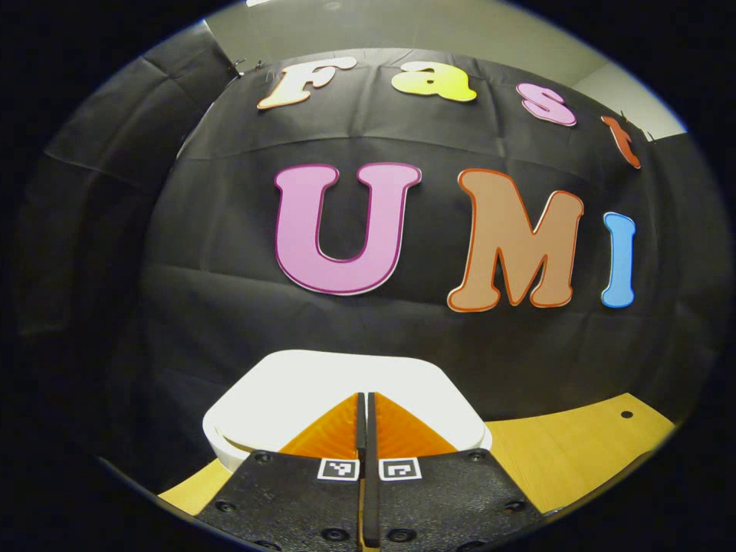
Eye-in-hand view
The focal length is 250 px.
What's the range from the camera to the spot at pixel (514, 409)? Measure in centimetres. Somewhere near 43.3 cm.
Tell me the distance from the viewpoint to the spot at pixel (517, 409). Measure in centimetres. Roughly 43.1 cm from the viewpoint.
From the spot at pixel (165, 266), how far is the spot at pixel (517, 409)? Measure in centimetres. It comes to 100.4 cm.
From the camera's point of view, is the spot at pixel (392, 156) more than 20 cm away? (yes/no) yes
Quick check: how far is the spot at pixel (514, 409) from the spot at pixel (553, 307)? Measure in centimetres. Best guess: 30.5 cm.
